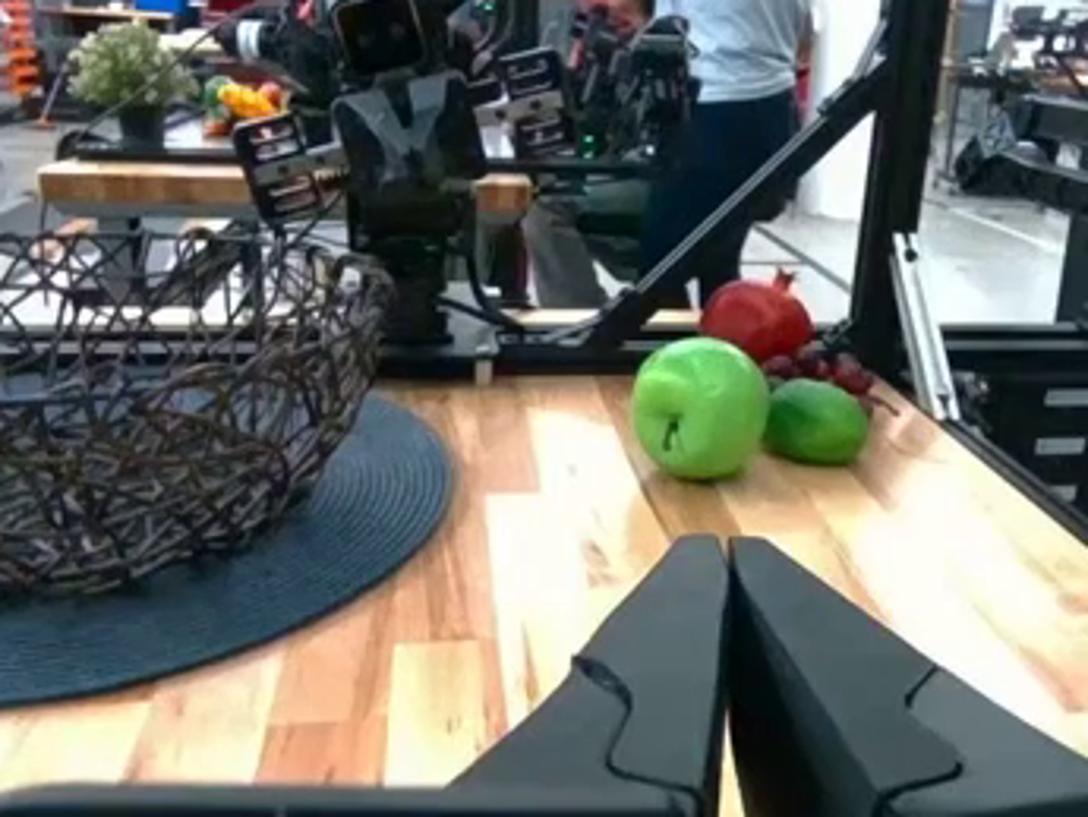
Taking x to grow rightward, would the offset dx = x_object - x_centre for the basket at 20,414 be negative or positive?
=> negative
Sharing only one half of the picture, left or right, which half would mostly leave out the basket at 20,414?
=> right
